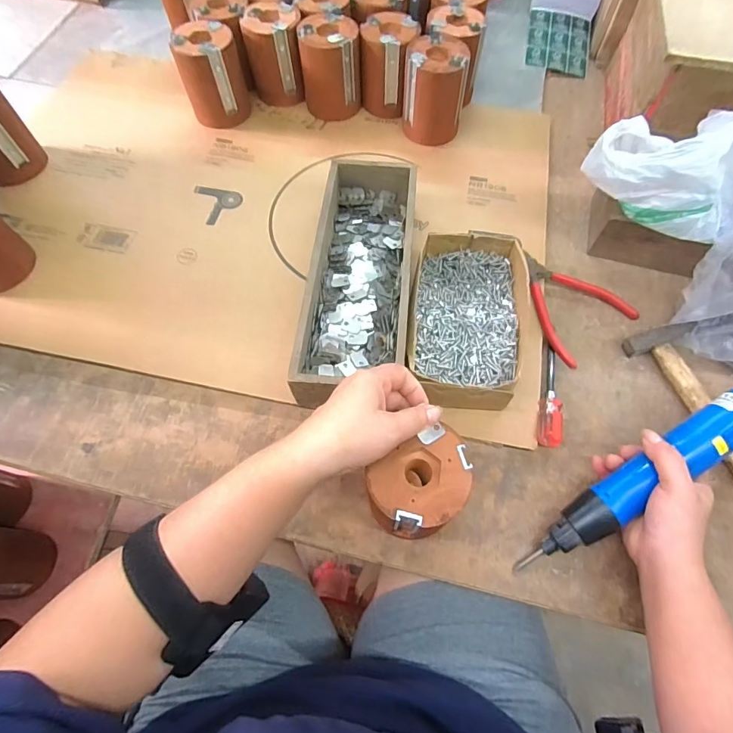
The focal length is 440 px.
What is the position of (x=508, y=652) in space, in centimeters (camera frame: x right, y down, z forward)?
(12.8, 25.5, 39.6)

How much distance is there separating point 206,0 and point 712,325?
740 millimetres

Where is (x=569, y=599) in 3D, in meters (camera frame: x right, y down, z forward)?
(0.172, 0.195, 0.369)

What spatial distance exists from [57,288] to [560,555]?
1.909 feet

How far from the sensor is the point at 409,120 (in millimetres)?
583

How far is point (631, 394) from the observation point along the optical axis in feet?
1.468

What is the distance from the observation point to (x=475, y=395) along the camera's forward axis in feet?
1.278

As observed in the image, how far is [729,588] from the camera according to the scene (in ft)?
1.212

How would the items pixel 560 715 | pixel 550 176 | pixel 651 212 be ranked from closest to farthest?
pixel 560 715 < pixel 651 212 < pixel 550 176

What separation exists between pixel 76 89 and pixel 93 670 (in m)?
0.769

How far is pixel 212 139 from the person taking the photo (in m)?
0.604

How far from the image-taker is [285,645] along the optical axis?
432 millimetres

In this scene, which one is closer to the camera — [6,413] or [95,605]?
[95,605]

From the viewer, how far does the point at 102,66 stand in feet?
2.229

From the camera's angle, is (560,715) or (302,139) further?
(302,139)

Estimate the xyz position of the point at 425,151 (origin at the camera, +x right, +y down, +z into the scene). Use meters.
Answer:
(0.082, -0.298, 0.592)

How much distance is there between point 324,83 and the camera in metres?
0.577

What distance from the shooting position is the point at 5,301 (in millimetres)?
489

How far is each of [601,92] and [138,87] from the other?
714 mm

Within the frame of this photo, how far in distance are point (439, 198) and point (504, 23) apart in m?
0.434

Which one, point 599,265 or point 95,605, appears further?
point 599,265

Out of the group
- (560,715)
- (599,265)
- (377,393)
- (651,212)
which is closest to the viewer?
(377,393)

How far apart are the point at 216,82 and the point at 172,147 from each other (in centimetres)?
10.7
